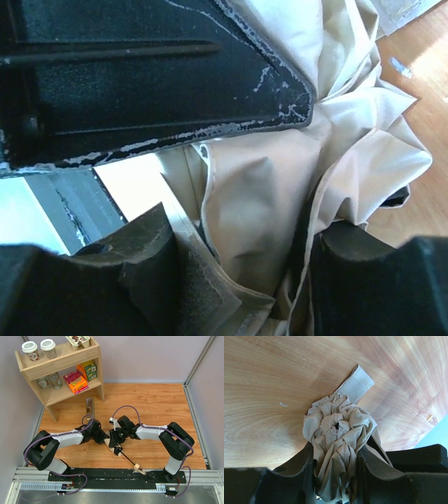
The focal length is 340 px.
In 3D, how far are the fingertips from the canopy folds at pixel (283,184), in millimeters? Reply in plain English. Distance from the claw tips to the canopy folds at pixel (283,184) is estimated at 55 millimetres.
